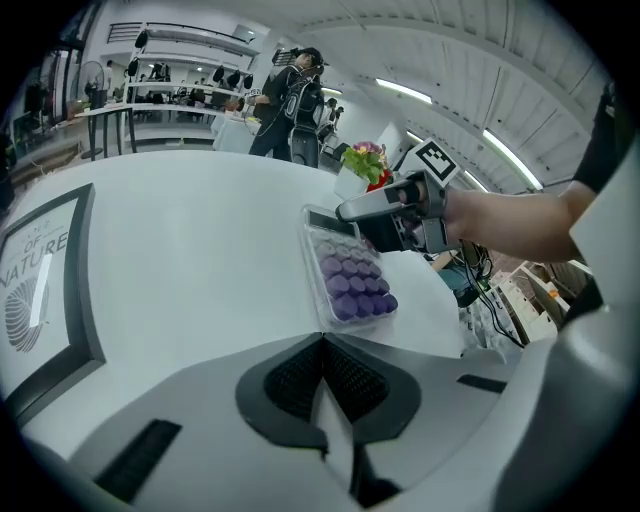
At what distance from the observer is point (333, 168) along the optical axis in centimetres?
471.6

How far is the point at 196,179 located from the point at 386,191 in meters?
0.260

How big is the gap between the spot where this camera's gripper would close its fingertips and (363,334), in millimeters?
68

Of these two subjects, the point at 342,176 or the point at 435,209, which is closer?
the point at 435,209

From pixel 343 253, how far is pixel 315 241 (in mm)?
36

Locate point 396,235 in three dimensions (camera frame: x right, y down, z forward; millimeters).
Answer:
(114, -33, 208)

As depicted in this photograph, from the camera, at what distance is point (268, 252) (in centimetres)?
15.7

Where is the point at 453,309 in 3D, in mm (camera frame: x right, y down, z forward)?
(354, 137, 311)

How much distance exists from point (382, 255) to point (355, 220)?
129 millimetres

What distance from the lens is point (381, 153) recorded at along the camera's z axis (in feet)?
0.971

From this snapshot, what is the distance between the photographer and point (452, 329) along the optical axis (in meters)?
0.254

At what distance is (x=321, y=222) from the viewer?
192 millimetres

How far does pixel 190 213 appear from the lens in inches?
5.19

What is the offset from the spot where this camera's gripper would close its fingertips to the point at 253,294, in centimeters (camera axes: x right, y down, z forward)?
(-6.4, -2.2, 1.2)

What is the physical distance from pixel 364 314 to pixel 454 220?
178 mm

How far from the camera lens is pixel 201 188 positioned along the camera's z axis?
16.2 cm

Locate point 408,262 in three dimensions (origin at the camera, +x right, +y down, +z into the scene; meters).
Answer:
(0.207, 0.011, 0.322)

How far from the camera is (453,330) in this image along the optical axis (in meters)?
0.253

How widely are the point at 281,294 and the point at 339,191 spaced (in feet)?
1.046

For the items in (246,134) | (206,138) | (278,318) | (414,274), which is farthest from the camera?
(206,138)

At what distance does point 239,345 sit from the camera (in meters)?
0.093

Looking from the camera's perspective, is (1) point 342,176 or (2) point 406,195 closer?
(2) point 406,195

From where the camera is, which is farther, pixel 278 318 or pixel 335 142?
pixel 335 142

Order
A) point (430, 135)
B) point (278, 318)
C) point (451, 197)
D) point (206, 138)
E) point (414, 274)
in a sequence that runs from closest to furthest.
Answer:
point (278, 318) < point (451, 197) < point (414, 274) < point (206, 138) < point (430, 135)

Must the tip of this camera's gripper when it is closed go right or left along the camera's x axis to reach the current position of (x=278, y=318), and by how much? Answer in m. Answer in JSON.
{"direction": "left", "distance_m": 0.042}

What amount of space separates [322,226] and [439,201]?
148 mm

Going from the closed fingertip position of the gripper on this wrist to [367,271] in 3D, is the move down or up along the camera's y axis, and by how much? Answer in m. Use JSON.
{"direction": "up", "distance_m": 0.037}
